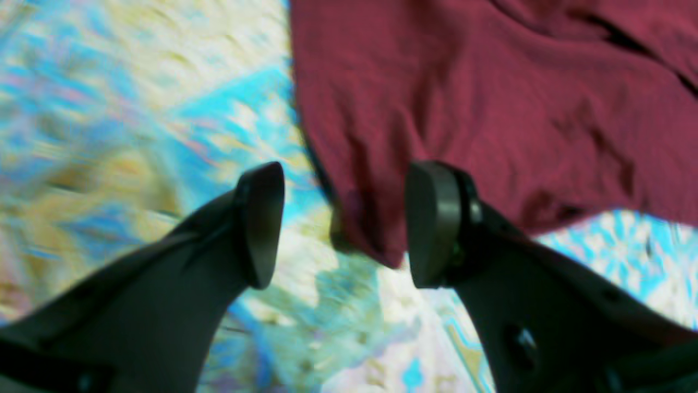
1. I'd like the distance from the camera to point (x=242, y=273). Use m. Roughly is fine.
0.09
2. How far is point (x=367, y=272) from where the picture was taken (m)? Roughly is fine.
0.18
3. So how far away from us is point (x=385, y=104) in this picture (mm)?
183
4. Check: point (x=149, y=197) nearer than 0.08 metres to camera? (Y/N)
N.
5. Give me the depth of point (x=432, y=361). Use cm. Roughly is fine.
18
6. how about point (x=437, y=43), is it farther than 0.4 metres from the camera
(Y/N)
N.
